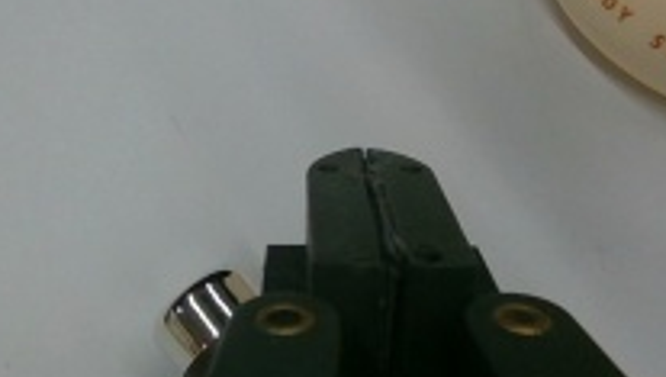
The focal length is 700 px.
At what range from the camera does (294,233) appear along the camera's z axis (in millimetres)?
139

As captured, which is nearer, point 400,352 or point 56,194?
point 400,352

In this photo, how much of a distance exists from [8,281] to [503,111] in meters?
0.108

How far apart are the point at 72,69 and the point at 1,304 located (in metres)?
0.054

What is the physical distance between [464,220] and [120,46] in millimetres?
85

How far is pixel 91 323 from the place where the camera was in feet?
0.418

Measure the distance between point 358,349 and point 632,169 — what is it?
99 millimetres

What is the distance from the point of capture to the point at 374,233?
0.083 m

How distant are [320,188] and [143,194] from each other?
6.0 cm

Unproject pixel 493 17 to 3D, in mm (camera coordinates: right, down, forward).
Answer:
(39, -41, 170)

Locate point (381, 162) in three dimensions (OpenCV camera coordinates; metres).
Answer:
(0.007, -0.004, 0.099)

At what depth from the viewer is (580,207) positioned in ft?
0.483

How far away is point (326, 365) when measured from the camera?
0.208ft

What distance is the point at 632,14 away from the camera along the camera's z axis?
0.469 feet

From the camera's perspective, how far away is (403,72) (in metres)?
0.160

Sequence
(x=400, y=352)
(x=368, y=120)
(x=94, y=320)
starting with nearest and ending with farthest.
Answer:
1. (x=400, y=352)
2. (x=94, y=320)
3. (x=368, y=120)

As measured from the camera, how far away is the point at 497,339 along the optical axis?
0.225 feet

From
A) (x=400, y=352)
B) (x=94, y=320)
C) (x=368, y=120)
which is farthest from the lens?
(x=368, y=120)

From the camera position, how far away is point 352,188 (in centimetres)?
9.3

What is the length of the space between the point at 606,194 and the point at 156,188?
0.094 metres

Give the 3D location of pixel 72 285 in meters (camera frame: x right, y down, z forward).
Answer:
(-0.049, 0.018, 0.130)

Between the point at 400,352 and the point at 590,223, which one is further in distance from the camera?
the point at 590,223

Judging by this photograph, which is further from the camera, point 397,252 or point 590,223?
point 590,223
